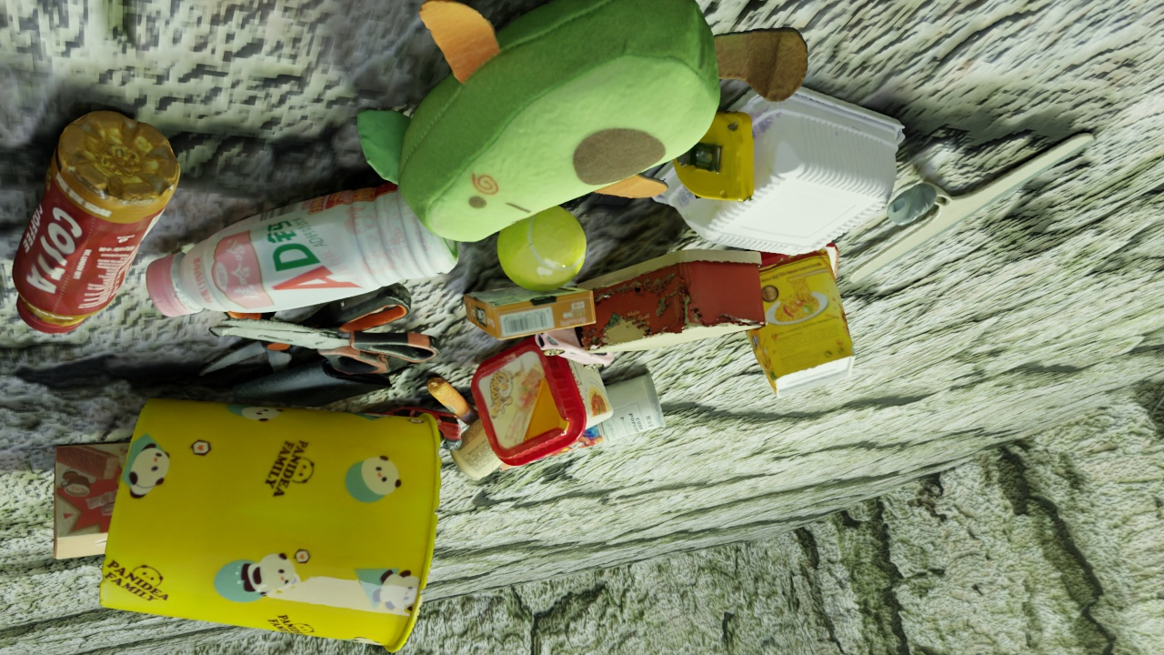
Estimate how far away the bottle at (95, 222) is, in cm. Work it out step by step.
Edges: (135, 119), (53, 333)
Real span ≈ 13.2 cm
Span in pixels = √((135 - 53)² + (333 - 119)²) = 229 px
Focal length ≈ 830 px
Depth = focal length × real span / span in pixels = 830 × 13.2 / 229 = 47.8 cm
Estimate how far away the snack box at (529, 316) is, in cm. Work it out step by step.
Edges: (467, 319), (593, 301)
Real span ≈ 10.1 cm
Span in pixels = √((593 - 467)² + (319 - 301)²) = 127 px
Depth = focal length × real span / span in pixels = 830 × 10.1 / 127 = 66.0 cm
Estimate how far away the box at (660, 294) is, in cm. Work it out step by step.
Edges: (578, 330), (761, 291)
Real span ≈ 15.9 cm
Span in pixels = √((761 - 578)² + (330 - 291)²) = 187 px
Depth = focal length × real span / span in pixels = 830 × 15.9 / 187 = 70.6 cm
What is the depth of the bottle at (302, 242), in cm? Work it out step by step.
Edges: (158, 310), (448, 240)
Real span ≈ 19.6 cm
Span in pixels = √((448 - 158)² + (310 - 240)²) = 298 px
Depth = focal length × real span / span in pixels = 830 × 19.6 / 298 = 54.6 cm
